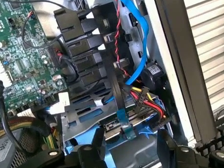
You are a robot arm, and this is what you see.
the disk at column 113, row 132 distance to camera: 8 inches
less depth (pixel column 56, row 156 vs pixel column 85, row 21): pixel column 56, row 156
depth of pixel column 149, row 51: 10 inches
farther from lens, pixel column 114, row 9 or pixel column 75, row 4: pixel column 75, row 4
